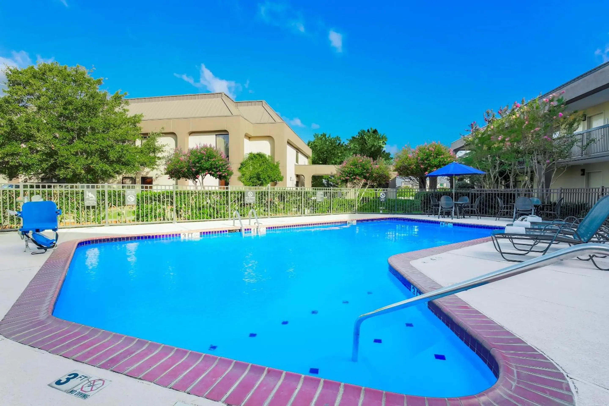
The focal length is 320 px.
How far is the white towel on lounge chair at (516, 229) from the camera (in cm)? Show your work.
Edge pixels: (504, 229), (525, 230)
Actual size ≈ 39.0 cm
Apparent size = √((525 − 504)² + (230 − 229)²) = 21 px
Depth = focal length × actual size / apparent size = 320 × 39.0 / 21 = 594.3 cm
